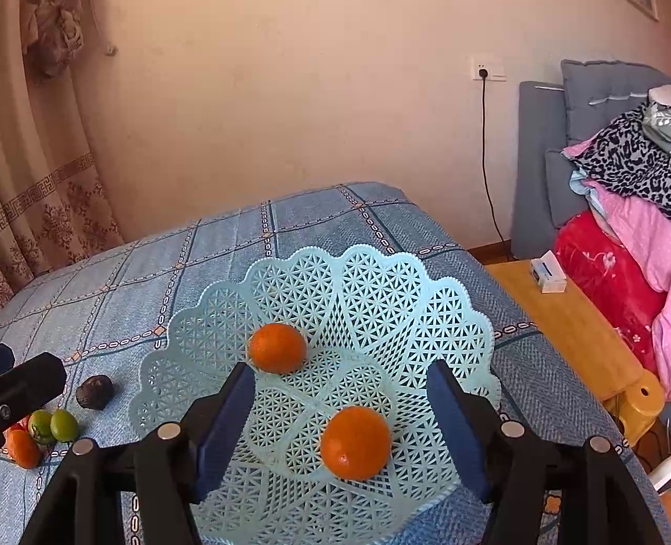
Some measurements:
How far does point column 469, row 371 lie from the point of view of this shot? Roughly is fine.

16 cm

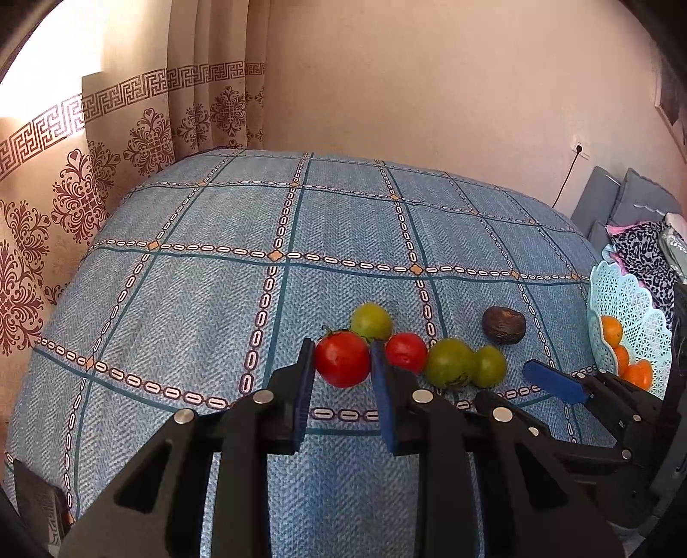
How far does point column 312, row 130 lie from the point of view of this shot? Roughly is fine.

94 cm

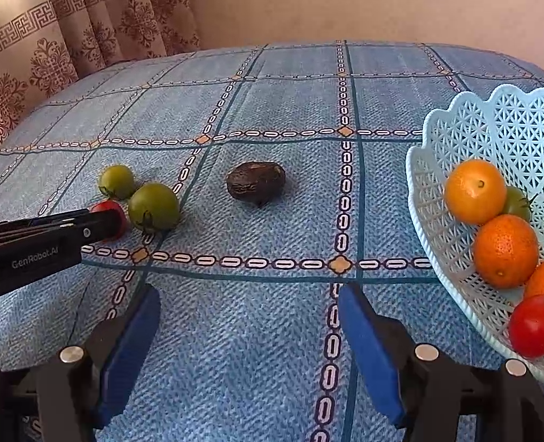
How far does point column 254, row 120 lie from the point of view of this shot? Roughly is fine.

29 cm

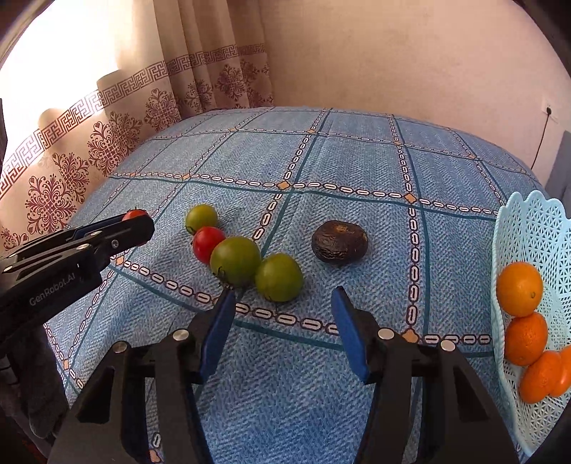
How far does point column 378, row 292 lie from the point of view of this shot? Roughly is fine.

13 cm

